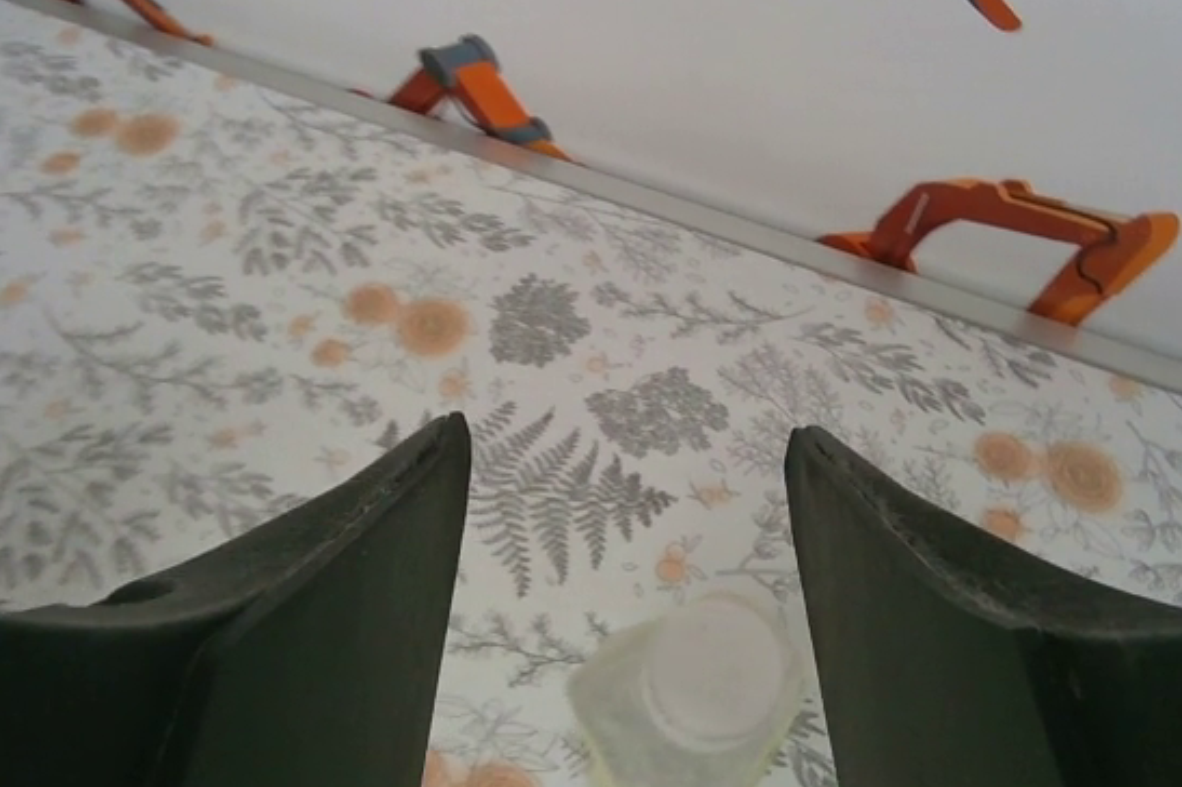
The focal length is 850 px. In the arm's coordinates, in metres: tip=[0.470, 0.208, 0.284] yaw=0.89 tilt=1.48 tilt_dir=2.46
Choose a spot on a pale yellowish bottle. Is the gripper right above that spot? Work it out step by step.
Pale yellowish bottle: pixel (688, 725)
Spot straight below the gripper: (629, 731)
Offset right in the image ≈ 0.026 m
Offset up in the image ≈ 0.003 m
Image right, in the arm's axes = (cos(yaw), sin(yaw)) = (cos(0.89), sin(0.89)) = (0.629, 0.777)
Image up, in the arm's axes = (-sin(yaw), cos(yaw)) = (-0.777, 0.629)
Move = offset right × image right + offset up × image up = 0.026 × (0.629, 0.777) + 0.003 × (-0.777, 0.629) = (0.014, 0.022) m
Target = tip + move = (0.470, 0.208) + (0.014, 0.022) = (0.484, 0.230) m
Distance to move = √(0.014² + 0.022²) = 0.026 m
Lined up (within 0.02 m)? 0.026 ≥ 0.02, so no
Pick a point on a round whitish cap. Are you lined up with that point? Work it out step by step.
Round whitish cap: pixel (714, 677)
Spot straight below the gripper: (629, 731)
Offset right in the image ≈ 0.037 m
Offset up in the image ≈ 0.022 m
Image right, in the arm's axes = (cos(yaw), sin(yaw)) = (cos(0.89), sin(0.89)) = (0.629, 0.777)
Image up, in the arm's axes = (-sin(yaw), cos(yaw)) = (-0.777, 0.629)
Move = offset right × image right + offset up × image up = 0.037 × (0.629, 0.777) + 0.022 × (-0.777, 0.629) = (0.006, 0.043) m
Target = tip + move = (0.470, 0.208) + (0.006, 0.043) = (0.476, 0.251) m
Distance to move = √(0.006² + 0.043²) = 0.043 m
Lined up (within 0.02 m)? 0.043 ≥ 0.02, so no
